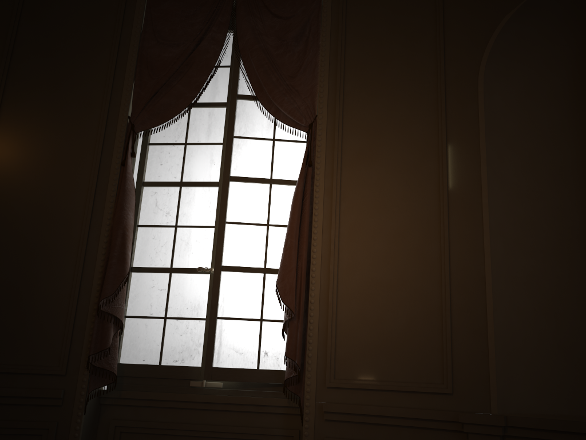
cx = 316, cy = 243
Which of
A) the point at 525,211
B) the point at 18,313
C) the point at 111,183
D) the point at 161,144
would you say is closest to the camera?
the point at 525,211

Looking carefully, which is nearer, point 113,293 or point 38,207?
point 113,293

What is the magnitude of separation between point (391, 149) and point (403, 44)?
0.71 metres

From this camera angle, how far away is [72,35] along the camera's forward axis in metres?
3.55

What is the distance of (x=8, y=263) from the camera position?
3109 millimetres

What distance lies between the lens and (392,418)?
2653 millimetres

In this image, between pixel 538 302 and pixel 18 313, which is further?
pixel 18 313

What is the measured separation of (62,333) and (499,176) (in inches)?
107

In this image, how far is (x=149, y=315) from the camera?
3.37m

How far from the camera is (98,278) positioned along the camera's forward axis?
3180mm

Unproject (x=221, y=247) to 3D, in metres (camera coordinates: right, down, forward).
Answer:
(-0.62, 0.03, 3.31)

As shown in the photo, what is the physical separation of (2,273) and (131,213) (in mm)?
835

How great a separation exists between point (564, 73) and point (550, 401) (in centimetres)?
187

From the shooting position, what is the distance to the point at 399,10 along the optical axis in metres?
3.29

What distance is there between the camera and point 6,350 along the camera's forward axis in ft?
9.83

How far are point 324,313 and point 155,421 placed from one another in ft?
4.23

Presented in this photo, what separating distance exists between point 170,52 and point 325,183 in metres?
1.50

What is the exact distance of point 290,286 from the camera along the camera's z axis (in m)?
2.98

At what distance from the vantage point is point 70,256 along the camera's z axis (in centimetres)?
319

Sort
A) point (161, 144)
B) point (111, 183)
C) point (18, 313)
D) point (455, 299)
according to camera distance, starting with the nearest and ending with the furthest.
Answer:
point (455, 299) < point (18, 313) < point (111, 183) < point (161, 144)

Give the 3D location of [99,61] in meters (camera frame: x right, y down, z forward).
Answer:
(-1.51, -1.27, 3.54)

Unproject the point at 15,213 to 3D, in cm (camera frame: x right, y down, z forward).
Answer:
(-189, -18, 319)

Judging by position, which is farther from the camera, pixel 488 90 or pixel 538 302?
pixel 488 90
